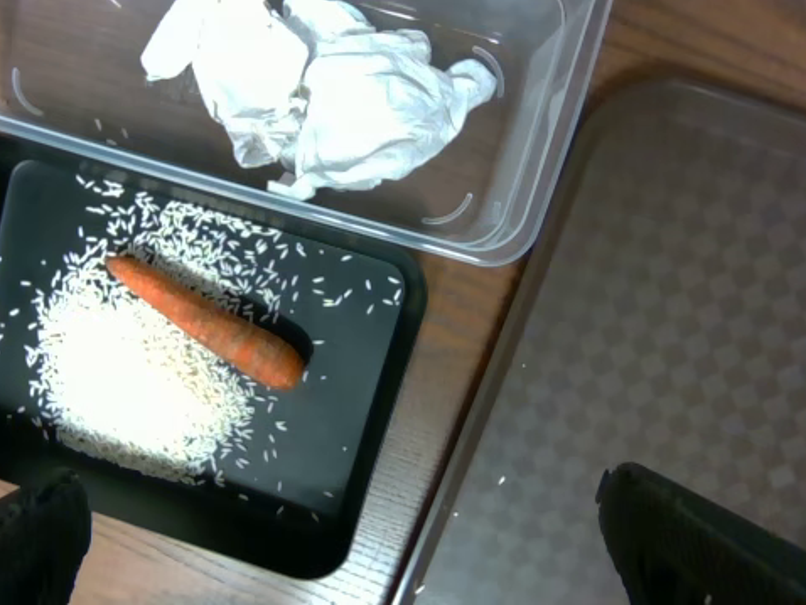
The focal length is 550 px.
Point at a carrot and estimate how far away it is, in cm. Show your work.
Position in the image: (243, 344)
Opposite edges: (110, 270), (299, 377)
Size in pixels = √((299 − 110)² + (377 − 270)²) = 217 px
True size ≈ 12.6 cm
Distance = focal length × true size / size in pixels = 550 × 12.6 / 217 = 31.9 cm
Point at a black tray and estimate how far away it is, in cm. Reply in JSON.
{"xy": [10, 199], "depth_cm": 33.3}
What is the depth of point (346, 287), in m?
0.318
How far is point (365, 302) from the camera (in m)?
0.318
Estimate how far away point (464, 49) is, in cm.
30.2
